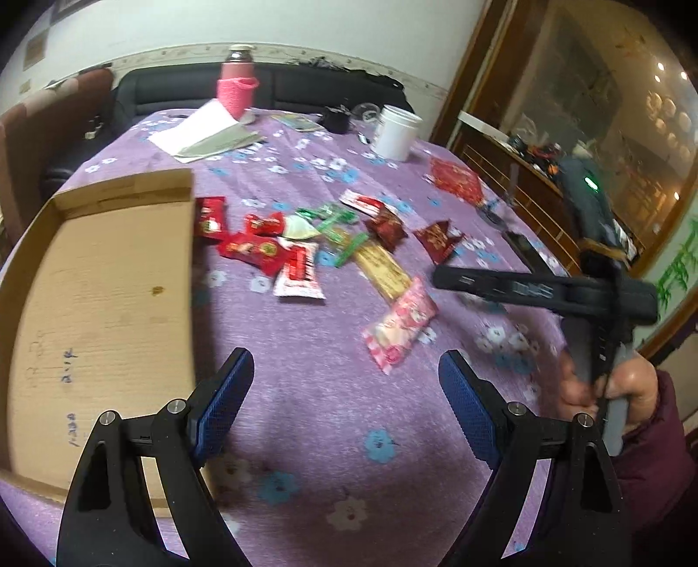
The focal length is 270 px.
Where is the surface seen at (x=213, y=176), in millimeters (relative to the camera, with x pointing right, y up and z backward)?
(-175, 144, -305)

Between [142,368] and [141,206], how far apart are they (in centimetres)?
20.0

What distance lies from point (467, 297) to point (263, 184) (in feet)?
0.935

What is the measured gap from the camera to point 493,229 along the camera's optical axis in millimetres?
435

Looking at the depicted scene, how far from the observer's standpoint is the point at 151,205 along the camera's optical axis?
239 millimetres

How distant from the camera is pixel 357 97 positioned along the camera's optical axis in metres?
1.300

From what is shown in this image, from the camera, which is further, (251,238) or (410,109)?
(410,109)

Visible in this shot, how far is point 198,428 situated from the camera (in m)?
0.064

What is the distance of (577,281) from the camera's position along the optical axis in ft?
0.344

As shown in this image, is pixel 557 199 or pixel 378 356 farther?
pixel 557 199

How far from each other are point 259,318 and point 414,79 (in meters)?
1.976

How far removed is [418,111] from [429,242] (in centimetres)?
181.3

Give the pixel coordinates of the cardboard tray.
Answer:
(100, 284)

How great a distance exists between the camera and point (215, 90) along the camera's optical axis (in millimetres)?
1033

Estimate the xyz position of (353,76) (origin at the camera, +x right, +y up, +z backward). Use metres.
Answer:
(0.045, 1.236, -1.245)

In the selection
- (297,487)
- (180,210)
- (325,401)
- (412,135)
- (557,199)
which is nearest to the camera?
(297,487)

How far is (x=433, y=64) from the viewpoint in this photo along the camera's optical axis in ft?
4.421

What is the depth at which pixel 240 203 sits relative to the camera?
0.927 ft
